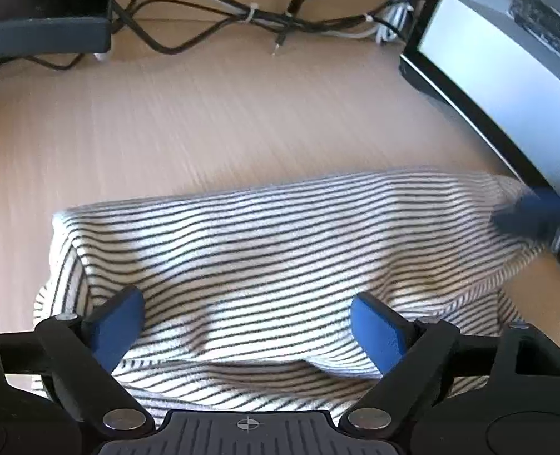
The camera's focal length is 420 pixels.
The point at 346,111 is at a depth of 37 cm.
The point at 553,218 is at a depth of 21 cm.
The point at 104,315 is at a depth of 11 cm.
